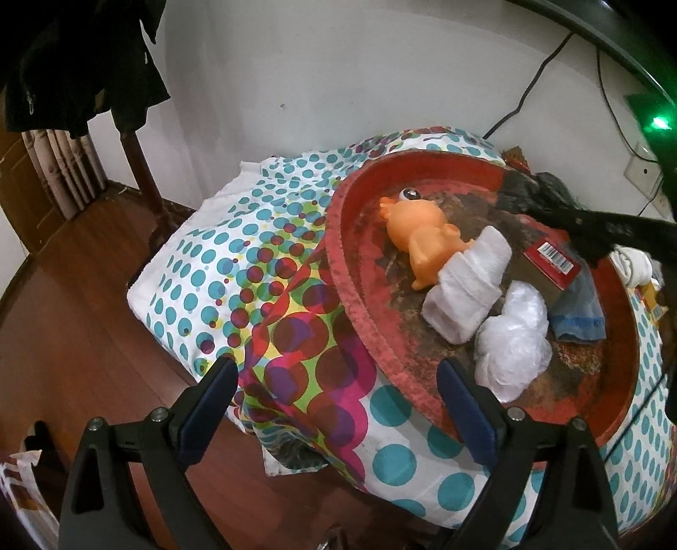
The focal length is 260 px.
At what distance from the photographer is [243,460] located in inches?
23.30

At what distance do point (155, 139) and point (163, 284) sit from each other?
3.126 feet

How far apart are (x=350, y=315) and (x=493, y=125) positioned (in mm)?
461

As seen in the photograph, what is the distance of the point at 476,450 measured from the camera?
6.5 cm

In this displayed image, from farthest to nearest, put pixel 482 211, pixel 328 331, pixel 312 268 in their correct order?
pixel 482 211 → pixel 312 268 → pixel 328 331

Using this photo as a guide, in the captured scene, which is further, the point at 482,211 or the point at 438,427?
the point at 482,211

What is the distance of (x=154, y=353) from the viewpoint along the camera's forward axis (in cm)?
75.9

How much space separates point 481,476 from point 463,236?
0.20 m

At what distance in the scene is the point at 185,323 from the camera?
302mm

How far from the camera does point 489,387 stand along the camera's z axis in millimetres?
118

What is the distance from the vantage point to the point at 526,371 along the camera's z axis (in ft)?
0.35

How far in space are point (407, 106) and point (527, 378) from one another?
49.0cm

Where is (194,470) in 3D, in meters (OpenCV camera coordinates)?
(-0.429, 0.550, 0.553)

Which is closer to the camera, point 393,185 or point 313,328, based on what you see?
point 313,328

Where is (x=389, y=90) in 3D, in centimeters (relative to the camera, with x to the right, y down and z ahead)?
(9.9, -37.5, 38.8)

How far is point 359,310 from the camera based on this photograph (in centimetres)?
12.9

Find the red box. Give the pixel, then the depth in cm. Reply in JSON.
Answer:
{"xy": [554, 258], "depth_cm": 15.0}

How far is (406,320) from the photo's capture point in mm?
171
